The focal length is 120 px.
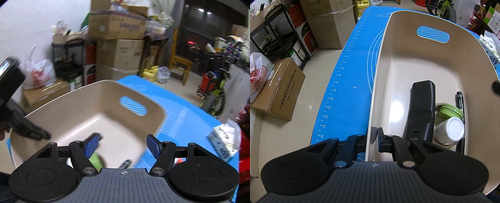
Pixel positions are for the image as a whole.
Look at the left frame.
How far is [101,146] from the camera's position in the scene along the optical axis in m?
0.286

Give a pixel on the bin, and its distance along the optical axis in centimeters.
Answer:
[78, 112], 29.7 centimeters

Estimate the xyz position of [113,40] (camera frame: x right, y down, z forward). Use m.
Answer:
(-0.083, -0.544, 0.791)

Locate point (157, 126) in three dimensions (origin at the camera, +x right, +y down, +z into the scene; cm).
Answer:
(7.5, 3.6, 25.7)

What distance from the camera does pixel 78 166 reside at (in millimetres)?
60

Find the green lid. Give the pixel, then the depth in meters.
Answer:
(97,161), 0.211 meters

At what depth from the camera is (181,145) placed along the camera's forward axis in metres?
0.320

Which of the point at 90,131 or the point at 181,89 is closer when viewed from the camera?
the point at 90,131

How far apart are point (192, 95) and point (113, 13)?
1557 millimetres

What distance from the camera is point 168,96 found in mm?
527

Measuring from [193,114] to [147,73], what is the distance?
3.512 feet

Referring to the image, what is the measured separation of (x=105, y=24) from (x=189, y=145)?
0.882m

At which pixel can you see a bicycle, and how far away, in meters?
(217, 93), 0.722 meters

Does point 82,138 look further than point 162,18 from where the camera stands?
No

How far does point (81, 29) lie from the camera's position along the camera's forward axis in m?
1.055

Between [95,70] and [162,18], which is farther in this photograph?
[162,18]

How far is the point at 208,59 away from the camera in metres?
2.124

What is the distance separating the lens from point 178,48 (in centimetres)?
240.6

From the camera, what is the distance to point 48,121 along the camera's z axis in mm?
226

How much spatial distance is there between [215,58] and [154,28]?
0.715 metres
